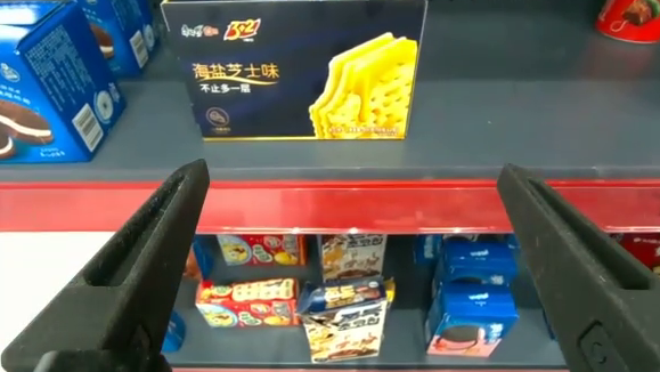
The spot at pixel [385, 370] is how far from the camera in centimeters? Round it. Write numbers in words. Fifty-five centimetres
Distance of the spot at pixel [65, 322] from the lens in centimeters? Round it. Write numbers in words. Seven centimetres
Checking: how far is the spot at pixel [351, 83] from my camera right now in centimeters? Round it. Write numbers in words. Twenty-five centimetres
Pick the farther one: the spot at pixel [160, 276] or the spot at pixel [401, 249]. The spot at pixel [401, 249]
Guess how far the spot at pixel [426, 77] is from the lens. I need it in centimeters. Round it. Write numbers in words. Thirty-five centimetres
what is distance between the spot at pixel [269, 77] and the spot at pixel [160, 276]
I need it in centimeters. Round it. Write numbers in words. Nineteen centimetres
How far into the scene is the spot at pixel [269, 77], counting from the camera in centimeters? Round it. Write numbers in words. Twenty-five centimetres
